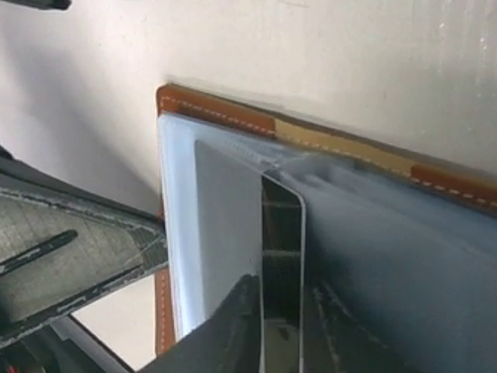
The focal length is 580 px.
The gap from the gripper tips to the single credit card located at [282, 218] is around 2 centimeters.
